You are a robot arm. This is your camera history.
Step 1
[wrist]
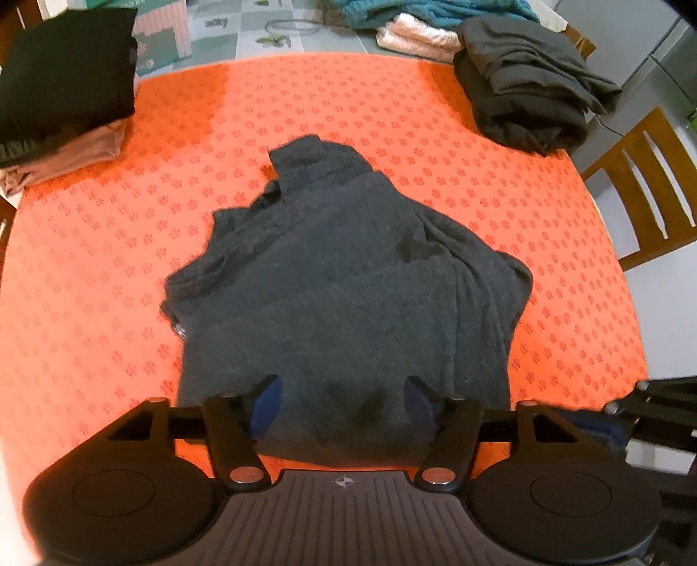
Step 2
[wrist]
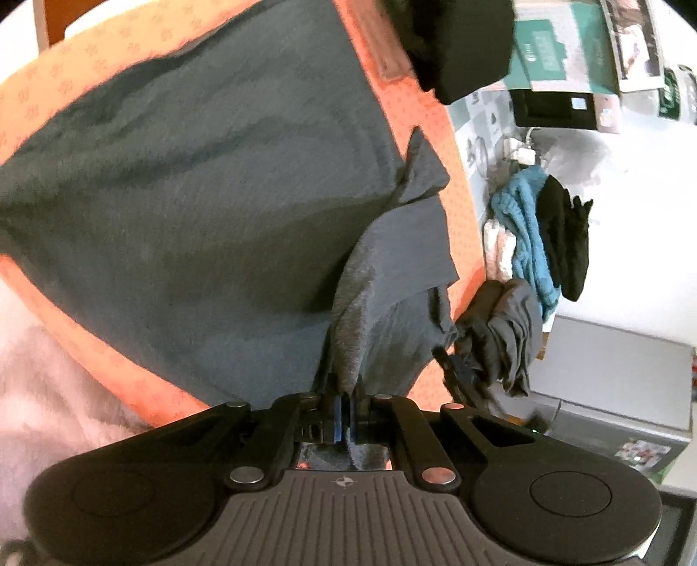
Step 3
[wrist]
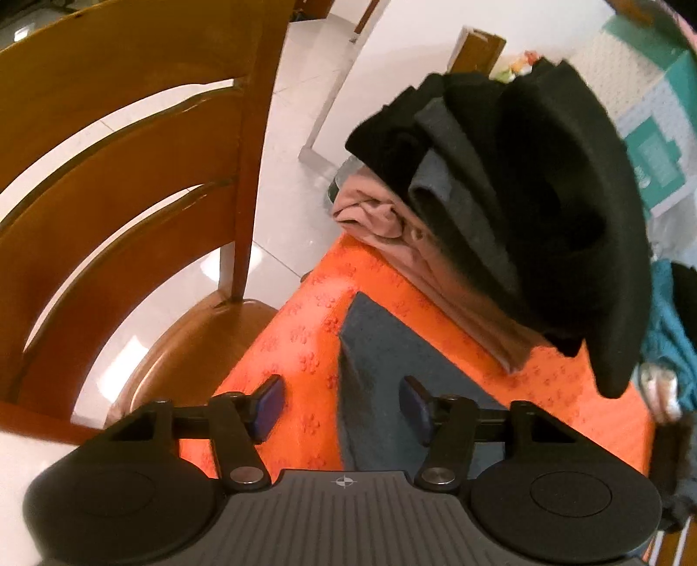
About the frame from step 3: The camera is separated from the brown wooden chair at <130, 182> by 22.1 cm.
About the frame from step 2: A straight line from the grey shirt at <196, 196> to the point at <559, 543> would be 25.7 cm long.
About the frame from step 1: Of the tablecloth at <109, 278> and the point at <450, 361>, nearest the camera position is the point at <450, 361>.
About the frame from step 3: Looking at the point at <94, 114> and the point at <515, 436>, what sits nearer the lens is the point at <515, 436>.
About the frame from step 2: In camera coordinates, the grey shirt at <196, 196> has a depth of 21.2 cm.
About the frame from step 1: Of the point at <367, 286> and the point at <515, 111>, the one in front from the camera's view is the point at <367, 286>.
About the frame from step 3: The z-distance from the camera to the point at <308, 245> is 116.7 cm.
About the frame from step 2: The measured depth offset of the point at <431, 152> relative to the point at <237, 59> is 22.5 cm.
